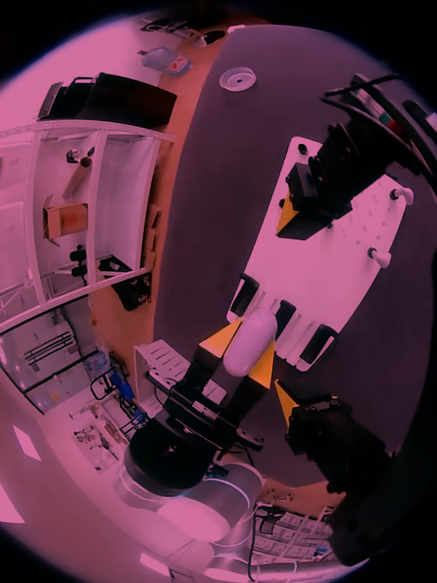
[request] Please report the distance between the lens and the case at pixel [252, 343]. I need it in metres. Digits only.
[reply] 0.127
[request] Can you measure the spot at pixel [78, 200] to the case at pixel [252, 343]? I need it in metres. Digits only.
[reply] 1.453
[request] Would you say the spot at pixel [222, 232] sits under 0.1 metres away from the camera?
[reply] No
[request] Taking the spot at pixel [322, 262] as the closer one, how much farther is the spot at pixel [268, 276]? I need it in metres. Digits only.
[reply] 0.049
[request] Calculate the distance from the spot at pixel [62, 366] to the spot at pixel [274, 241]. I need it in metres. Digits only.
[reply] 4.316
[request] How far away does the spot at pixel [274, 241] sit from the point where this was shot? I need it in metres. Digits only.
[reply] 0.229
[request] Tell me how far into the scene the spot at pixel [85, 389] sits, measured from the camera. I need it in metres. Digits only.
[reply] 3.384
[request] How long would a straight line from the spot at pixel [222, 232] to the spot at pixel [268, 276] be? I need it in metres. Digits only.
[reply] 0.095
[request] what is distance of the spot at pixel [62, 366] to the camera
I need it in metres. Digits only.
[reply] 2.863
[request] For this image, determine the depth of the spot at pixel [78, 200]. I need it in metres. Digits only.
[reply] 0.949
